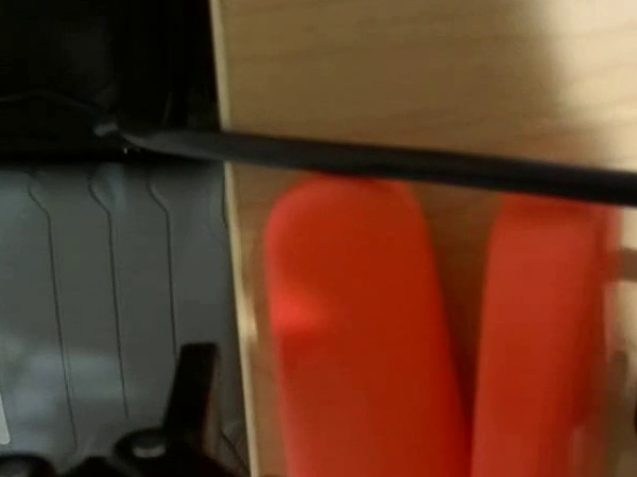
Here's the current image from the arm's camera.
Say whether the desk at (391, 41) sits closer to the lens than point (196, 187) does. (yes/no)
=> Yes.
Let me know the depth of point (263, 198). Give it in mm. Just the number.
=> 169
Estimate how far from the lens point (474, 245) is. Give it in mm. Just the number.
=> 172
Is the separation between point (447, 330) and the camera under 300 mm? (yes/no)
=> Yes.
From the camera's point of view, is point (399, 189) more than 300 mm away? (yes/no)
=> No.
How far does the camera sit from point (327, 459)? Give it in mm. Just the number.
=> 166
